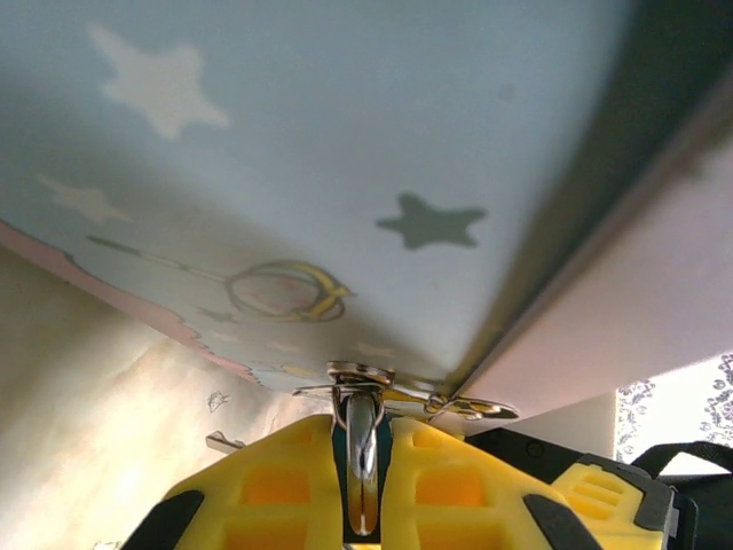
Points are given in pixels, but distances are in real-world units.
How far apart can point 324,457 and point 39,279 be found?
0.06m

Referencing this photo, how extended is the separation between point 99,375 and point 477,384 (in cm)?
7.6

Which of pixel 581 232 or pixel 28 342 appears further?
pixel 28 342

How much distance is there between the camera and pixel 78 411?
8.8cm

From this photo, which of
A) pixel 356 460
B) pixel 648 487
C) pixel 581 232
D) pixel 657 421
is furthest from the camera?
pixel 657 421

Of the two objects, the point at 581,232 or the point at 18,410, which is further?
the point at 18,410

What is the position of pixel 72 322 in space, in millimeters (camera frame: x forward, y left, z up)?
(82, 52, -8)

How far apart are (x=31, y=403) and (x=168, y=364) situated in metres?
0.04

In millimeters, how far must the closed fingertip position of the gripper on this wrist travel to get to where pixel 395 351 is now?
30

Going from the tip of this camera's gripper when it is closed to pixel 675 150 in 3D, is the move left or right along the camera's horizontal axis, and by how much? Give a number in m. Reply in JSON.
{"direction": "right", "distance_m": 0.022}

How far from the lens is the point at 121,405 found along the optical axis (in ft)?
0.33

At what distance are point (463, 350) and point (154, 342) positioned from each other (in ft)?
0.25

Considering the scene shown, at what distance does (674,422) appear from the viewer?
0.60 meters

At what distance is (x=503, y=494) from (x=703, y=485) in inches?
8.23

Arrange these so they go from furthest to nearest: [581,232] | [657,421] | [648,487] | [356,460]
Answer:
[657,421] → [648,487] → [356,460] → [581,232]

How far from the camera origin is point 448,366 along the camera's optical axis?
7.6cm

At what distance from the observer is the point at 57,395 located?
8.2cm

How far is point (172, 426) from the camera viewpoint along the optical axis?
0.411 ft

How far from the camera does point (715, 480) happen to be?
20.6 cm

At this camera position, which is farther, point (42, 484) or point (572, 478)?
point (572, 478)

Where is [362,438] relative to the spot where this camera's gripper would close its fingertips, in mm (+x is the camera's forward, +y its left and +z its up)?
(-21, 0, 8)

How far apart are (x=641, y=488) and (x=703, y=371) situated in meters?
0.59

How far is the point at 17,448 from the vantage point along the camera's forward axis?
3.01 inches

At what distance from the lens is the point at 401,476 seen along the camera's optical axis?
0.07 metres

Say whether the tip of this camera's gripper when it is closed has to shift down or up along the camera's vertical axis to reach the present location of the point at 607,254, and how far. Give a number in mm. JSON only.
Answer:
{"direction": "up", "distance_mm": 37}

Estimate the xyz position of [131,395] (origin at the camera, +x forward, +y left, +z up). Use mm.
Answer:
(104, 53, -27)

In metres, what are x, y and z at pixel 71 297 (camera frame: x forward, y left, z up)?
(0.080, 0.052, -0.003)
